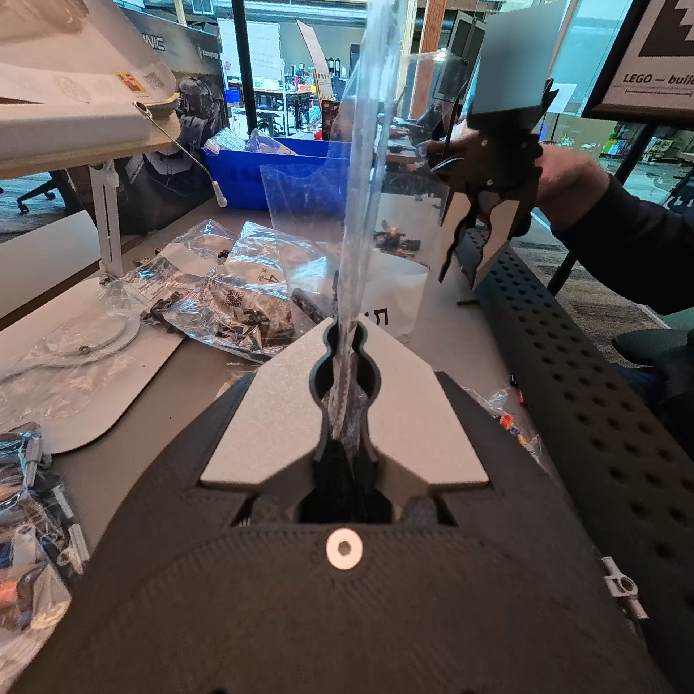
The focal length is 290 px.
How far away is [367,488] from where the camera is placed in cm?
18.4

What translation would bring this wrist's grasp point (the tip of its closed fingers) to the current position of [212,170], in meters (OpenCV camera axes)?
(-0.252, -0.316, 0.394)

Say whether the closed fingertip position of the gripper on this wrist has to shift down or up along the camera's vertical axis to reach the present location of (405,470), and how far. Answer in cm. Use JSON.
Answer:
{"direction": "down", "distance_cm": 4.3}

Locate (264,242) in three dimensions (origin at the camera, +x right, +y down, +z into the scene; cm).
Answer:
(-11.2, -14.1, 39.3)

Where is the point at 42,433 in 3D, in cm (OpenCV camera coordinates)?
(-21.5, 6.1, 20.5)

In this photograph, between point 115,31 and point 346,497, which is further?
point 115,31

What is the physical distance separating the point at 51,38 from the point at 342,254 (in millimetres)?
290

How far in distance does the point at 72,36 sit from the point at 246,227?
0.21 meters

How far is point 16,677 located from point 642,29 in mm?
1051

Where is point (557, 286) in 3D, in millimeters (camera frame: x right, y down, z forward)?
(573, -166, 794)

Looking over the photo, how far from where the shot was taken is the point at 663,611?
142 mm

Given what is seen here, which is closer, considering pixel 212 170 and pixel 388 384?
pixel 388 384

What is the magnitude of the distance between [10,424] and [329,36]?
697.1 centimetres

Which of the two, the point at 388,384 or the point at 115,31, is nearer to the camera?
the point at 388,384

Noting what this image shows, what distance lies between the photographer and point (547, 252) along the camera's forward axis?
244.1cm

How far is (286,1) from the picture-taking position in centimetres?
463.7

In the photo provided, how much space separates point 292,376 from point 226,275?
0.823 ft

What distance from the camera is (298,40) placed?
4491mm

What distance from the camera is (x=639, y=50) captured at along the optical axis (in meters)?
0.54

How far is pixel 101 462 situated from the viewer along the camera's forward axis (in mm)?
198

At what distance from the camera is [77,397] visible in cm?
23.0

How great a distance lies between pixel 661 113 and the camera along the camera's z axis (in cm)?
54.7

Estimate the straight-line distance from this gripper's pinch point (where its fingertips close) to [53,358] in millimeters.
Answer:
273

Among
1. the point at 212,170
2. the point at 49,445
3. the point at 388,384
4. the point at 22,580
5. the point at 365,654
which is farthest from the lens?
the point at 212,170

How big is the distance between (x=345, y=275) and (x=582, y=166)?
388 mm

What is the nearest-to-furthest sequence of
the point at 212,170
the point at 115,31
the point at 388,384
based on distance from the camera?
the point at 388,384 < the point at 115,31 < the point at 212,170

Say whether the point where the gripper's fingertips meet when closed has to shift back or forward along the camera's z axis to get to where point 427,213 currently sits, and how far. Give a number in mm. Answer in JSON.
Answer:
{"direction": "forward", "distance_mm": 76}
